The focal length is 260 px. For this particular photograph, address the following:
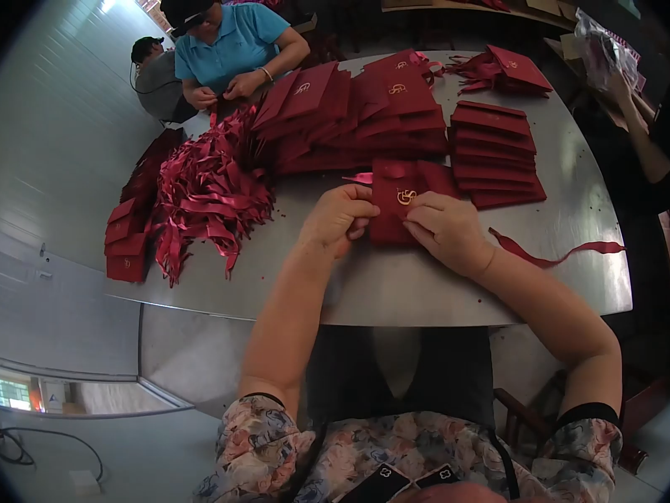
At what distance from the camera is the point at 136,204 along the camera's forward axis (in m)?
0.611

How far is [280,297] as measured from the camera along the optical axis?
1.057ft

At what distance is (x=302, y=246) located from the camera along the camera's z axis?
32.1cm

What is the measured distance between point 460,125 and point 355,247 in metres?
0.281

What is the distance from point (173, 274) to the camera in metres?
0.515

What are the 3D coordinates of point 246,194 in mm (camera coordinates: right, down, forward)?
(-173, -113, 473)

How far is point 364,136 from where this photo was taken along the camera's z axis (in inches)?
14.42

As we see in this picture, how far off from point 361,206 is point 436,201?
9.8cm

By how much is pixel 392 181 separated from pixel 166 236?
0.533 m

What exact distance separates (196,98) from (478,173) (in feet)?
2.748

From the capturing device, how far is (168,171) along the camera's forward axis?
555mm

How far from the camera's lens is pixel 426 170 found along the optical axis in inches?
14.63

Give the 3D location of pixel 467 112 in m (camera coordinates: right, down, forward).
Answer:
(0.239, -0.259, 0.375)

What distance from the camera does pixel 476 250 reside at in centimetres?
27.3

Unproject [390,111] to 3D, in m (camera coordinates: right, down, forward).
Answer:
(0.084, -0.216, 0.350)

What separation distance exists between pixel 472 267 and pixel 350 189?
0.201 metres

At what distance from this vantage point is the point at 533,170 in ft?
1.021
